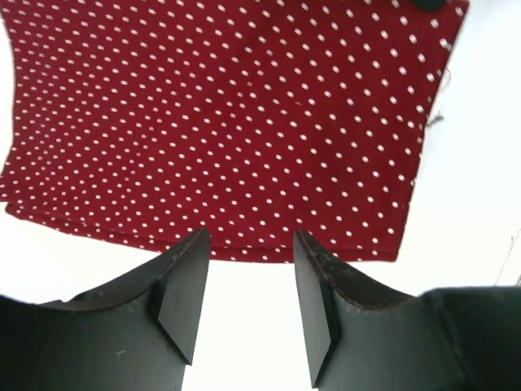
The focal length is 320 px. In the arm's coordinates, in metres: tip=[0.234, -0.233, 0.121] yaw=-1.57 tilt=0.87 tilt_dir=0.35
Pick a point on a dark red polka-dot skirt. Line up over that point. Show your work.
Dark red polka-dot skirt: at (221, 122)
Spot straight below the gripper: (303, 210)
Error right in the image ≈ -0.065 m
Error up in the image ≈ 0.068 m
Image right, in the arm's axes = (cos(yaw), sin(yaw)) = (cos(-1.57), sin(-1.57)) = (0.001, -1.000)
Image up, in the arm's axes = (-sin(yaw), cos(yaw)) = (1.000, 0.001)
Move = error right × image right + error up × image up = -0.065 × (0.001, -1.000) + 0.068 × (1.000, 0.001) = (0.068, 0.065) m
New position = tip + move = (0.234, -0.233) + (0.068, 0.065) = (0.302, -0.168) m
Length of the move = √(0.068² + 0.065²) = 0.094 m
Lined up to begin with (within 0.02 m)? 0.094 ≥ 0.02, so no
